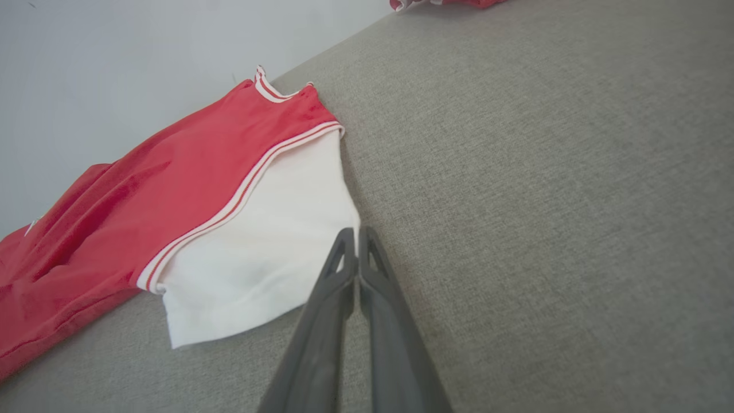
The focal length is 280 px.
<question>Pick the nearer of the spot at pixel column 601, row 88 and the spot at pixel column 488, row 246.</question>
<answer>spot at pixel column 488, row 246</answer>
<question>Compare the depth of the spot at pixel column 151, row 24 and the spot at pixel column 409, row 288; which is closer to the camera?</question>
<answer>spot at pixel column 409, row 288</answer>
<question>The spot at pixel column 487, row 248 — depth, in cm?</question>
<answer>11</answer>
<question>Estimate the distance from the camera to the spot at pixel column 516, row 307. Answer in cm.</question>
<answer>10</answer>
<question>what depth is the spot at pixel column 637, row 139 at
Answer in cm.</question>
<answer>11</answer>
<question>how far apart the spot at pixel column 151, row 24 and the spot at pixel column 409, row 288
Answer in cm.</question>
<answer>61</answer>
